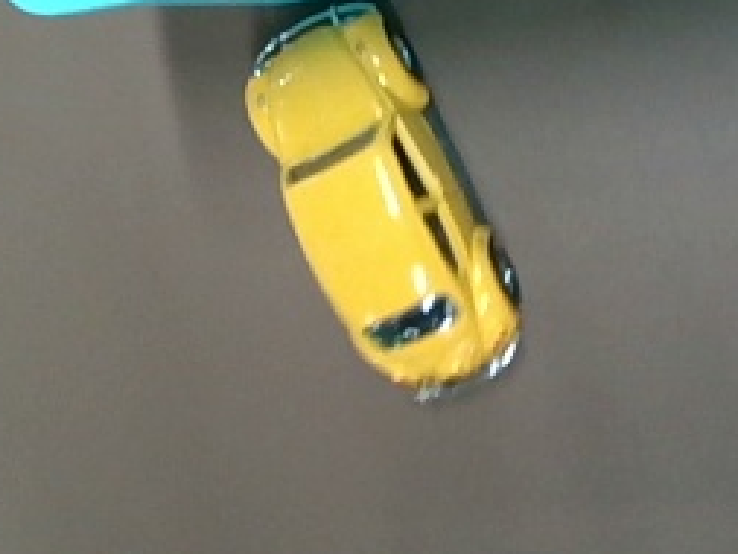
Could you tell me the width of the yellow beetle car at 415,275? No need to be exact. 5 cm
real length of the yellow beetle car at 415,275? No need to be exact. 11 cm
